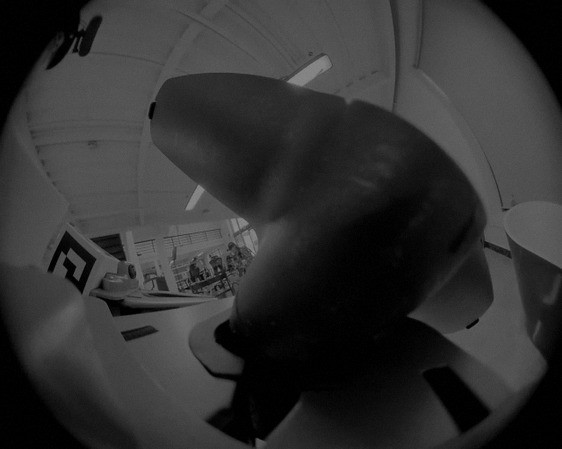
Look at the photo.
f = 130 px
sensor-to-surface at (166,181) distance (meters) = 1.97
